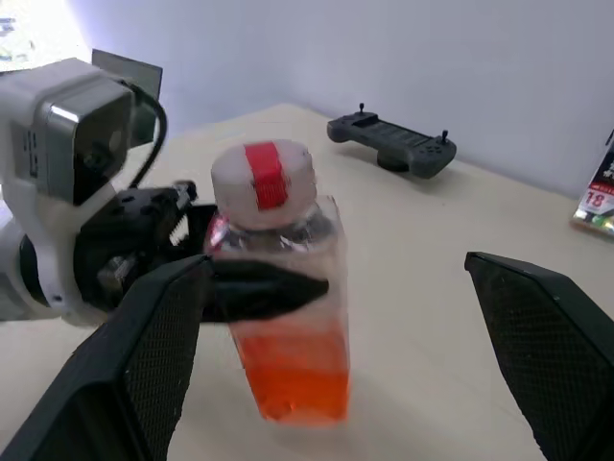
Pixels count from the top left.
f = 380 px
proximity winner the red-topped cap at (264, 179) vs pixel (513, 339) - Pixel (513, 339).
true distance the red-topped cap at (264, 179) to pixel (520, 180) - 23 in.
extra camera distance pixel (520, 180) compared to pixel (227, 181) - 18 in.
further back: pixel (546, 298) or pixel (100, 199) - Pixel (100, 199).
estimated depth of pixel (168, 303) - 3 in.
